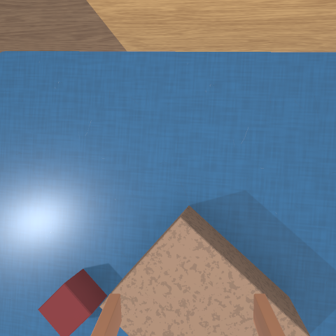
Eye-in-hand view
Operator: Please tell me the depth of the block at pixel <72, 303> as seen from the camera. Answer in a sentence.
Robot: The image puts the block at pixel <72, 303> at a depth of 11.7 inches.
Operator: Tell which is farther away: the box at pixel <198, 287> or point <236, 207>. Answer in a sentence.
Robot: Given the box at pixel <198, 287> and point <236, 207>, the farther one from the lens is point <236, 207>.
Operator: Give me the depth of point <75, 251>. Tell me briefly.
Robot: The image puts point <75, 251> at a depth of 13.6 inches.
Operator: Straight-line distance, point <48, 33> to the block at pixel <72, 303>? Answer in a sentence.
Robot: Measured point to point, point <48, 33> and the block at pixel <72, 303> are 49.4 inches apart.
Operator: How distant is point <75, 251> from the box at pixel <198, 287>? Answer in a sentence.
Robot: The direct distance between the box at pixel <198, 287> and point <75, 251> works out to 6.8 inches.
